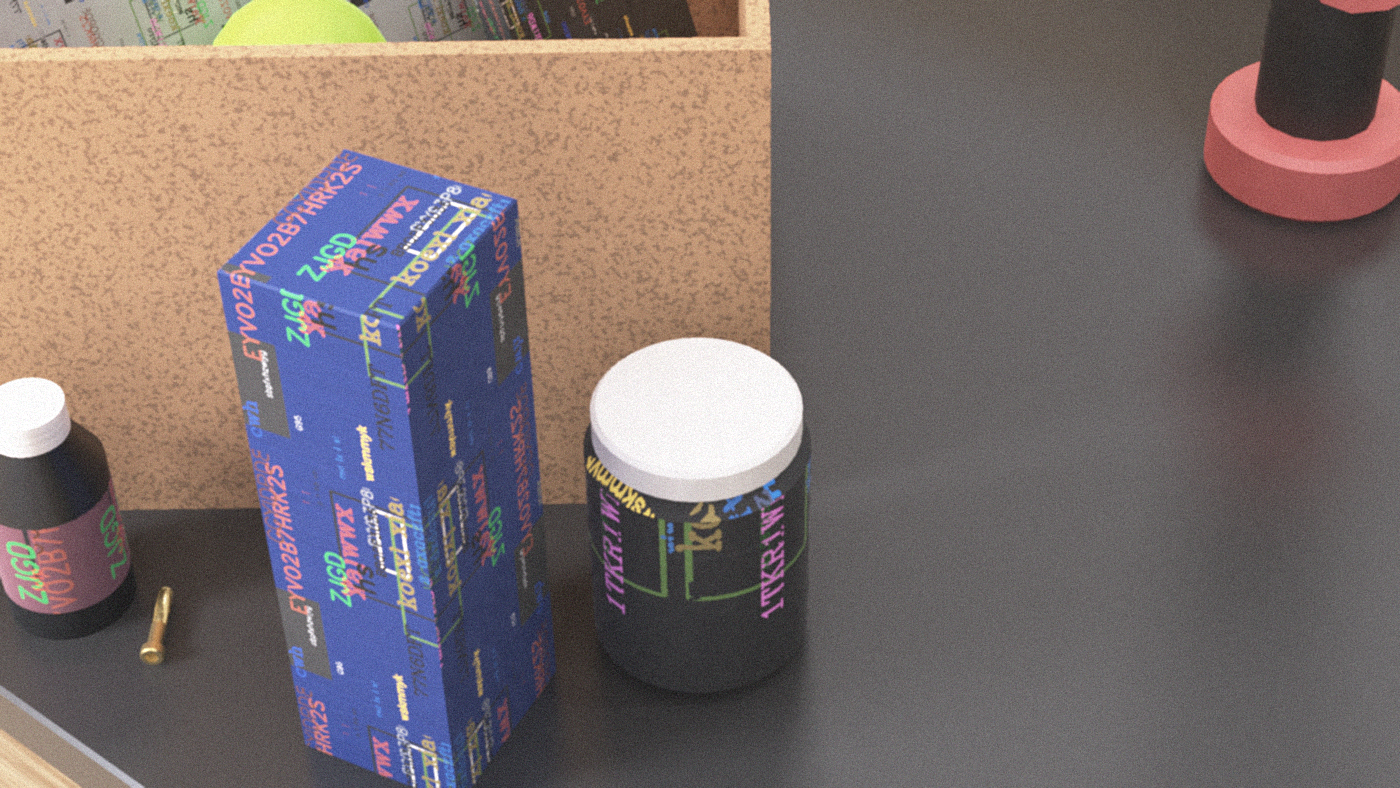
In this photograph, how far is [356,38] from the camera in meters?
0.95

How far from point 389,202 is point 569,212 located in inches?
5.20

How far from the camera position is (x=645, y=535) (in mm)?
866

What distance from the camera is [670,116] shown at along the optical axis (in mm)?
875

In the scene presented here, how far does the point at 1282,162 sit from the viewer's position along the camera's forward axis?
111.9cm

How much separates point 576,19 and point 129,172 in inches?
8.49

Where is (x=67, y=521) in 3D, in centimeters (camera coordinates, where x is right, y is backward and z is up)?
(-23.8, -91.1, -4.8)

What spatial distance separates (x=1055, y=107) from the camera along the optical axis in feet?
3.98

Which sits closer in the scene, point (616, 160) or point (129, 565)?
point (616, 160)

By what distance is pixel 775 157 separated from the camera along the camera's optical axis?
3.885ft

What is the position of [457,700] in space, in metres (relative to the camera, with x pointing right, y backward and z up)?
(-0.085, -0.854, -0.108)

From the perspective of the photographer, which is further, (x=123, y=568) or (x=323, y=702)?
(x=123, y=568)

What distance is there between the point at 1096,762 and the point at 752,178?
0.819 feet

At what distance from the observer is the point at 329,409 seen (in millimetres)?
774

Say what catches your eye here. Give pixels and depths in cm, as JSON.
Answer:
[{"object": "box", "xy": [397, 464], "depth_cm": 77.5}, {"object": "bolt", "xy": [158, 629], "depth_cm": 94.1}]

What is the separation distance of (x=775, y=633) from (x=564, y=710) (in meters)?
0.09

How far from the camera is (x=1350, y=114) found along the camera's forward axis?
3.669ft
